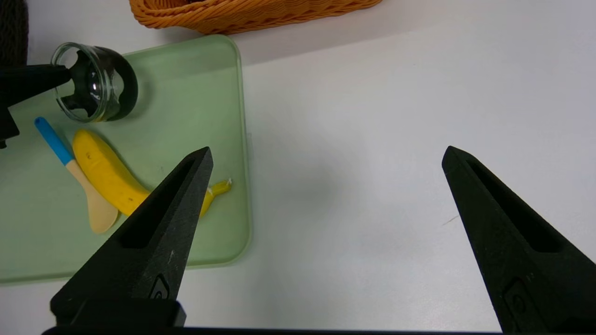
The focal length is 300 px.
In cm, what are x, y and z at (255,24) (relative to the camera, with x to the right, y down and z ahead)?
(-5.3, -17.0, 35.2)

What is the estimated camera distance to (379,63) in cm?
33.4

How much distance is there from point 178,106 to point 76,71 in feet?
0.341

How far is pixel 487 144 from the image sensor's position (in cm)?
29.8

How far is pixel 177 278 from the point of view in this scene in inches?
3.28

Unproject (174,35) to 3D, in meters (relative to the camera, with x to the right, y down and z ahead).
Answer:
(-0.163, -0.174, 0.389)

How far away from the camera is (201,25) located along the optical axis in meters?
0.330

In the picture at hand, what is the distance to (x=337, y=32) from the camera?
350 mm

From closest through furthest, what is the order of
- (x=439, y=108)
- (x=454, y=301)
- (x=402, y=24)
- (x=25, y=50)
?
1. (x=454, y=301)
2. (x=439, y=108)
3. (x=402, y=24)
4. (x=25, y=50)

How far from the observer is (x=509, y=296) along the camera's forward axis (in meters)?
0.074

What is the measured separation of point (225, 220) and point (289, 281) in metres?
0.094

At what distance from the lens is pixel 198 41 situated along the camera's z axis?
1.213 feet

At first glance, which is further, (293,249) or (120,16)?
(120,16)

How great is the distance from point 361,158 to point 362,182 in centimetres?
2.5

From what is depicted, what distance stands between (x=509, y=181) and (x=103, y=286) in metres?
0.332

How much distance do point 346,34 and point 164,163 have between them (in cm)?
26.1

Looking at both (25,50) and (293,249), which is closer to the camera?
(293,249)

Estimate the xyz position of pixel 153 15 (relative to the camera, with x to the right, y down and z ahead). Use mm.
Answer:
(-143, -150, 291)

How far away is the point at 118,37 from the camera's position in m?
0.404

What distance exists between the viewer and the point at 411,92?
0.322 metres

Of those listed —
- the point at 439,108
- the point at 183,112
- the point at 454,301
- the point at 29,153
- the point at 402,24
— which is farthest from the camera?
the point at 29,153

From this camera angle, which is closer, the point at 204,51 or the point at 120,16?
the point at 204,51

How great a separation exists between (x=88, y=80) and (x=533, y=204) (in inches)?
17.85
